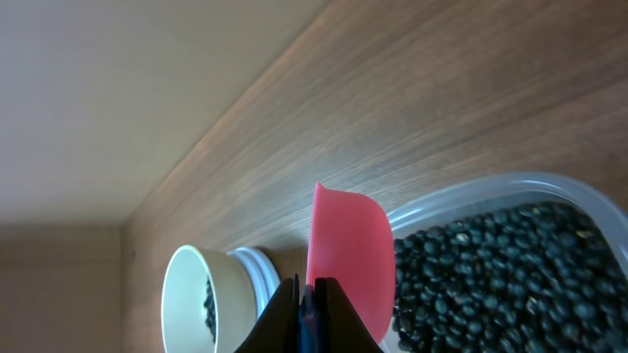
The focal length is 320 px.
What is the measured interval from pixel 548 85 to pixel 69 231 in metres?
1.182

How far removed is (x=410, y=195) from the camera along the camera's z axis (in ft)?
0.957

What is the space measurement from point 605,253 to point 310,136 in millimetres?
295

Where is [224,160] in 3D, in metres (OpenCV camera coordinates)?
(-0.152, -0.027, 0.561)

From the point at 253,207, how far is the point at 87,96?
30.4cm

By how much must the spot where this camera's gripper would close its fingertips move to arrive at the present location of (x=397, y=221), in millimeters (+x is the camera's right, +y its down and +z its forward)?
(60, -3, 125)

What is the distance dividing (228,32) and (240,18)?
0.029m

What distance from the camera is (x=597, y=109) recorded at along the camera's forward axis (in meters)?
0.201

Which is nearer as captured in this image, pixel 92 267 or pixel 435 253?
pixel 435 253

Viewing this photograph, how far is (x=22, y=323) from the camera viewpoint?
81.5 cm

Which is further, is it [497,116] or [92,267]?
[92,267]

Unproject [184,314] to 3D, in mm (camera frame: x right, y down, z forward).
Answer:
(-180, 199, 454)

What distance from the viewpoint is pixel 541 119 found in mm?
222

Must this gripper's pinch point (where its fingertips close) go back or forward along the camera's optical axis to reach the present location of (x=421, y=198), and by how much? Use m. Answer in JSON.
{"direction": "forward", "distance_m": 0.115}

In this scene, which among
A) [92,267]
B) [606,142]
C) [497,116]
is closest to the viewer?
[606,142]

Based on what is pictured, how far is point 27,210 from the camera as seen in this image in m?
0.814

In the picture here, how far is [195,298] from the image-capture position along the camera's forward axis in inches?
18.25

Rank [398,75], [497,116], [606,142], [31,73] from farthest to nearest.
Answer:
[31,73], [398,75], [497,116], [606,142]

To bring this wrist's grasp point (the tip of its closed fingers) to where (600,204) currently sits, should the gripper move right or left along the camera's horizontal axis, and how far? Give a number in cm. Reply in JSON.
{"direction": "right", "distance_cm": 13.2}

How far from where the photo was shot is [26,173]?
64.9 cm

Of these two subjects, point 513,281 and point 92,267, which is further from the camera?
point 92,267

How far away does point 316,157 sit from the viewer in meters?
0.388

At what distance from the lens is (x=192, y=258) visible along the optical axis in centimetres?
42.7

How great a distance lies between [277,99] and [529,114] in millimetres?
318

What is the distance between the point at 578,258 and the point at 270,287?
1.018 feet

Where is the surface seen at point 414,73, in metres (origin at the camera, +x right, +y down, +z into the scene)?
(0.098, -0.097, 0.300)

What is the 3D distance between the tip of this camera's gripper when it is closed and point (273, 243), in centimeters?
35.0
